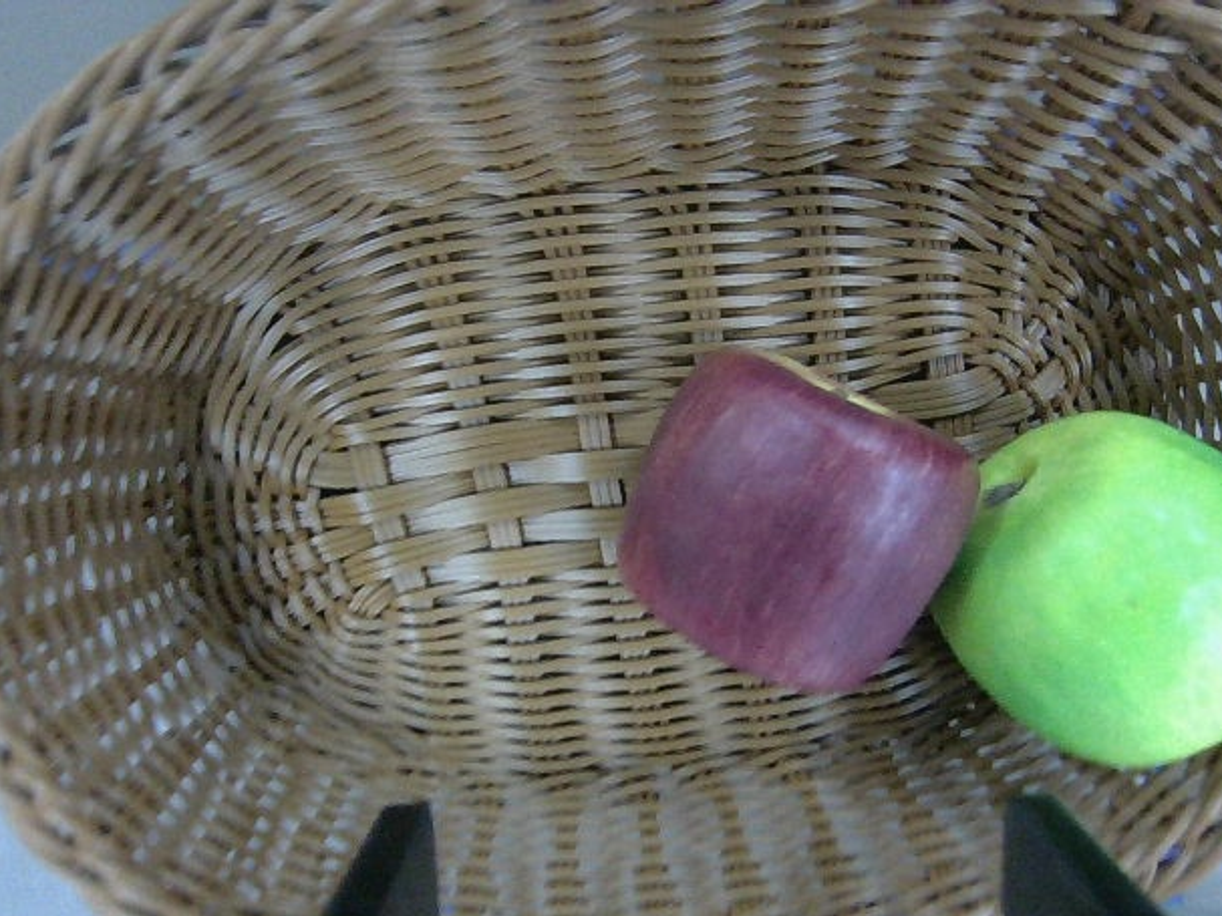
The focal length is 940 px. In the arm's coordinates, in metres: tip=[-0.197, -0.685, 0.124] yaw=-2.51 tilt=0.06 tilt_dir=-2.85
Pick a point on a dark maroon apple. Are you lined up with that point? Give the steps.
Dark maroon apple: pixel (796, 520)
Where the gripper would land: (665, 633)
Gap right in the picture ≈ 0.023 m
Gap up in the picture ≈ 0.045 m
Picture right, in the arm's axes = (cos(yaw), sin(yaw)) = (cos(-2.51), sin(-2.51)) = (-0.807, -0.590)
Picture up, in the arm's axes = (-sin(yaw), cos(yaw)) = (0.590, -0.807)
Move = gap right * picture right + gap up * picture up = 0.023 * (-0.807, -0.590) + 0.045 * (0.590, -0.807) = (0.008, -0.050) m
Goal = tip + move = (-0.197, -0.685) + (0.008, -0.050) = (-0.189, -0.735) m
Distance to move = sqrt(0.008^2 + (-0.050)^2) = 0.051 m
Lined up (within 0.02 m)? 0.051 >= 0.02, so no
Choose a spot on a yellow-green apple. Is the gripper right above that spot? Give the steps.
Yellow-green apple: pixel (1124, 592)
Where the gripper would land: (665, 633)
Gap right in the picture ≈ 0.097 m
Gap up in the picture ≈ 0.026 m
Picture right, in the arm's axes = (cos(yaw), sin(yaw)) = (cos(-2.51), sin(-2.51)) = (-0.807, -0.590)
Picture up, in the arm's axes = (-sin(yaw), cos(yaw)) = (0.590, -0.807)
Move = gap right * picture right + gap up * picture up = 0.097 * (-0.807, -0.590) + 0.026 * (0.590, -0.807) = (-0.063, -0.078) m
Goal = tip + move = (-0.197, -0.685) + (-0.063, -0.078) = (-0.260, -0.763) m
Distance to move = sqrt((-0.063)^2 + (-0.078)^2) = 0.100 m
Lined up (within 0.02 m)? 0.100 >= 0.02, so no
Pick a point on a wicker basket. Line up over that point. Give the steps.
Wicker basket: pixel (379, 304)
Where the gripper would land: (665, 633)
Gap right in the picture ≈ -0.075 m
Gap up in the picture ≈ 0.094 m
Picture right, in the arm's axes = (cos(yaw), sin(yaw)) = (cos(-2.51), sin(-2.51)) = (-0.807, -0.590)
Picture up, in the arm's axes = (-sin(yaw), cos(yaw)) = (0.590, -0.807)
Move = gap right * picture right + gap up * picture up = -0.075 * (-0.807, -0.590) + 0.094 * (0.590, -0.807) = (0.116, -0.032) m
Goal = tip + move = (-0.197, -0.685) + (0.116, -0.032) = (-0.081, -0.717) m
Distance to move = sqrt(0.116^2 + (-0.032)^2) = 0.120 m
Already lined up (within 0.02 m)? 0.120 >= 0.02, so no
